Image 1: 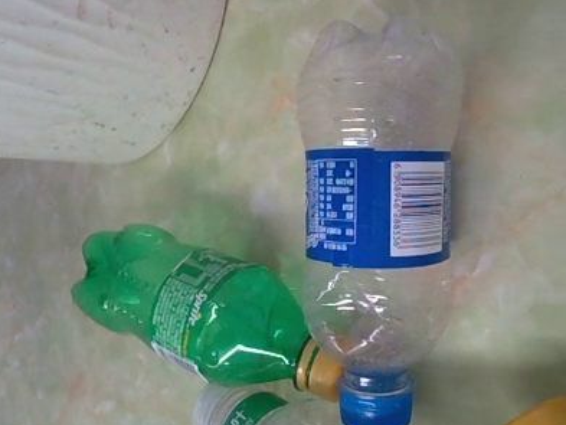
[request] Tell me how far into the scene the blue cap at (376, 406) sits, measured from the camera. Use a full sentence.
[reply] Judging by eye, the blue cap at (376, 406) is 213 millimeters from the camera.
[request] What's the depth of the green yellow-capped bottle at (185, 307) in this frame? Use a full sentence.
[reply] The camera's distance to the green yellow-capped bottle at (185, 307) comes out to 263 millimeters.
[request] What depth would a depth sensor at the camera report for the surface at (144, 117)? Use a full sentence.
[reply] In this image, the depth of the surface at (144, 117) is roughly 350 millimeters.
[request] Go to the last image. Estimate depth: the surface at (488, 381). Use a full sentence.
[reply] From the lens, the surface at (488, 381) is about 215 millimeters away.
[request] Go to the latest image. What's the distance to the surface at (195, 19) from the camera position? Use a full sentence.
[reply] The camera is separated from the surface at (195, 19) by 328 millimeters.
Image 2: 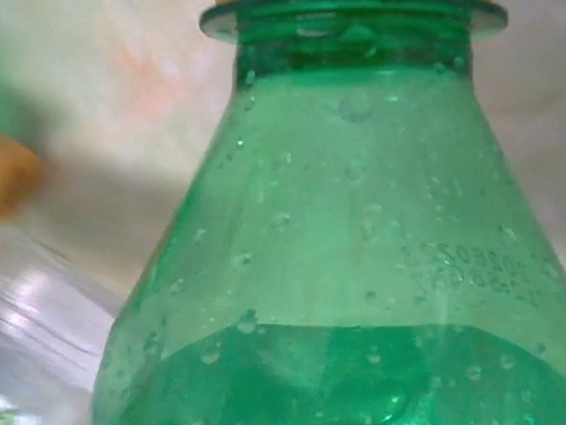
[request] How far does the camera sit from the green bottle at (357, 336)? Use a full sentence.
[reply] In camera coordinates, the green bottle at (357, 336) has a depth of 52 millimeters.
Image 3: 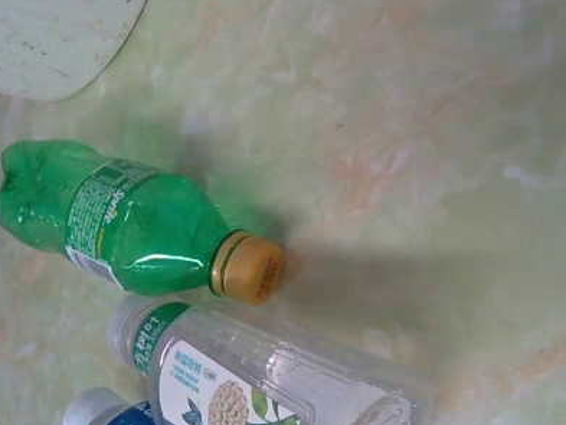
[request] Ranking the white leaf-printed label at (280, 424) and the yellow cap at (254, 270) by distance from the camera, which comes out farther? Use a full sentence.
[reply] Between the white leaf-printed label at (280, 424) and the yellow cap at (254, 270), the greater distance from the camera belongs to the yellow cap.
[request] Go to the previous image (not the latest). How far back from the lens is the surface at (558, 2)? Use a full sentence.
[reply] From where the picture was taken, the surface at (558, 2) is about 145 millimeters away.
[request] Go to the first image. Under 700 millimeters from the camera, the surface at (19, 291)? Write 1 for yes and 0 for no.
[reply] 1
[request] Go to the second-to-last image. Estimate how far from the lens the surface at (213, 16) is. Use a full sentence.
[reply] The surface at (213, 16) lies at roughly 69 millimeters from the camera.
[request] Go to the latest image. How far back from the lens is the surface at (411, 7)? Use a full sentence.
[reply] The surface at (411, 7) lies at roughly 235 millimeters from the camera.
